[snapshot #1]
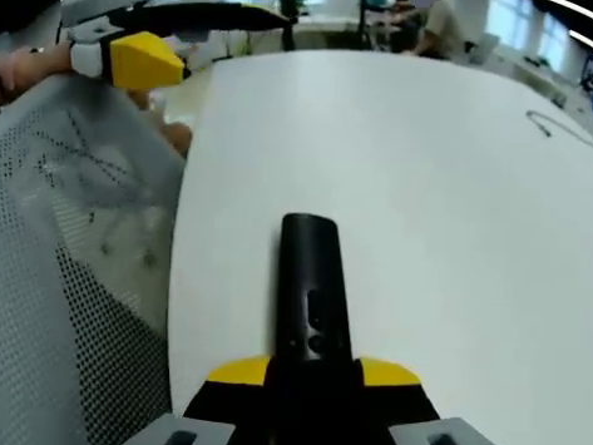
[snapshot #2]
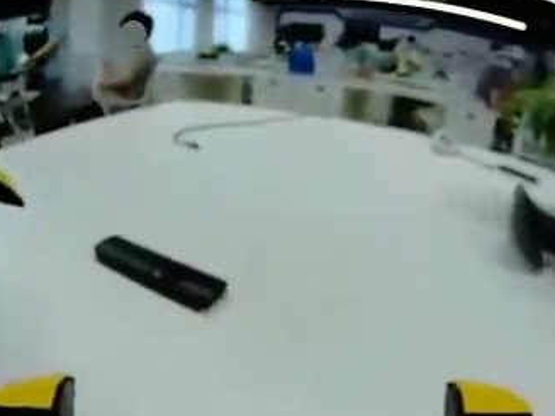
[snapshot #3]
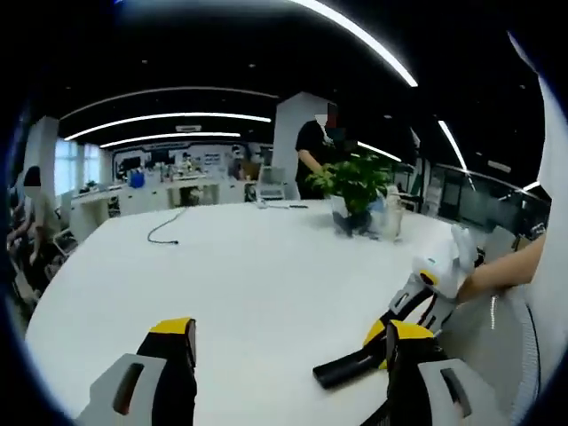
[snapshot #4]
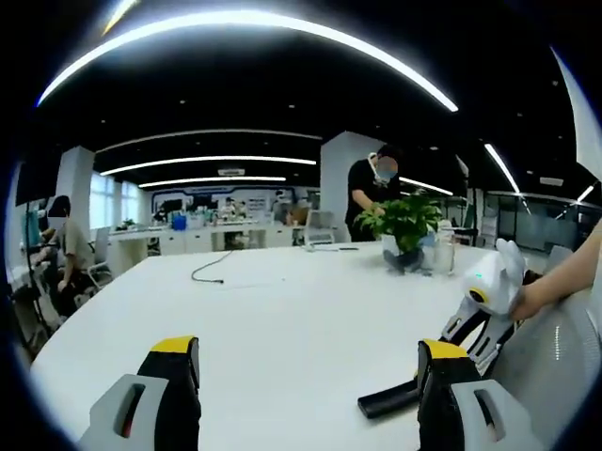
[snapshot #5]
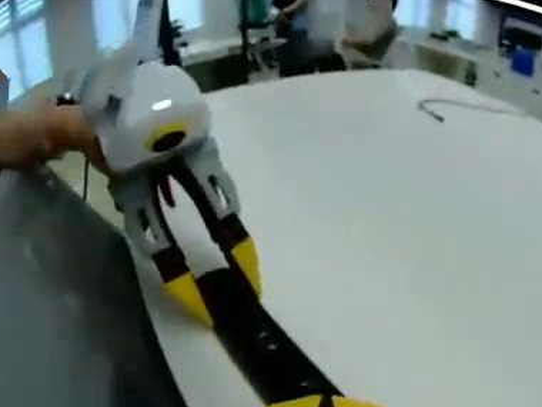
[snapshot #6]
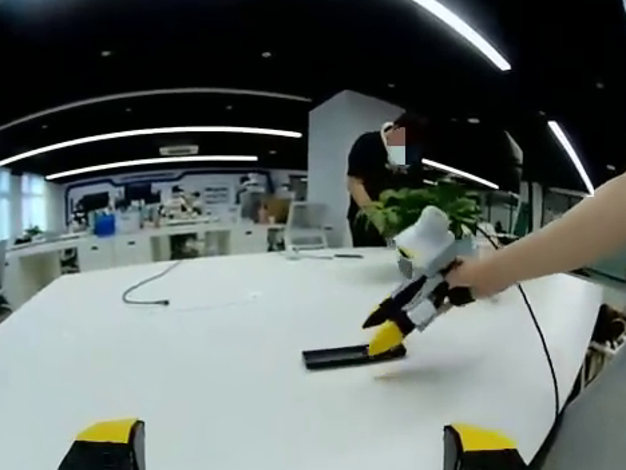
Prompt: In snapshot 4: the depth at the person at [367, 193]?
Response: The person at [367, 193] sits about 1454 mm away.

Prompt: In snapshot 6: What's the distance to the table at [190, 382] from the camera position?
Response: Depth: 290 mm.

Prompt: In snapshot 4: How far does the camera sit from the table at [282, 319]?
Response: It's 388 mm away.

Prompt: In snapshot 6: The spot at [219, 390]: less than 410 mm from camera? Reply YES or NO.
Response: YES.

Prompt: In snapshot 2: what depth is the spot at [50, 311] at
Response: That's 256 mm.

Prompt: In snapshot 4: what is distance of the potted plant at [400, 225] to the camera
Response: It's roughly 742 mm from the lens.

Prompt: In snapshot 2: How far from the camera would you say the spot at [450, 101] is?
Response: Roughly 2364 mm from the viewpoint.

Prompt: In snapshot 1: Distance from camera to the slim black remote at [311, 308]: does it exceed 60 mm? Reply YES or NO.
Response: YES.

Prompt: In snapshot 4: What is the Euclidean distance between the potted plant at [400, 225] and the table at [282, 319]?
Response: About 591 mm apart.

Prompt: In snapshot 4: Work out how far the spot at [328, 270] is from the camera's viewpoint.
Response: The depth is 747 mm.

